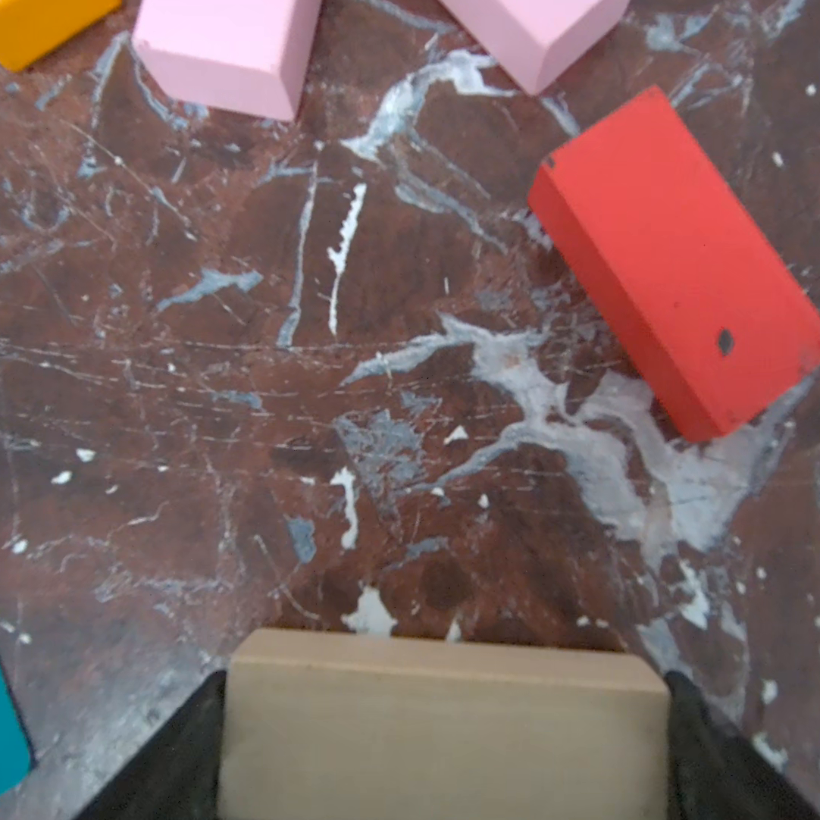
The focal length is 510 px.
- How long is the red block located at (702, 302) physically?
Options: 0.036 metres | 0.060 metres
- 0.060 metres
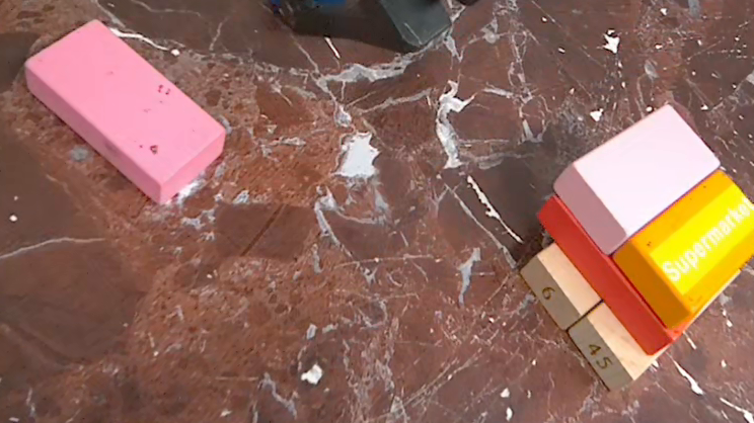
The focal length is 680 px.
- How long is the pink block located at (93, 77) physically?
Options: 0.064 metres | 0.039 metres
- 0.064 metres
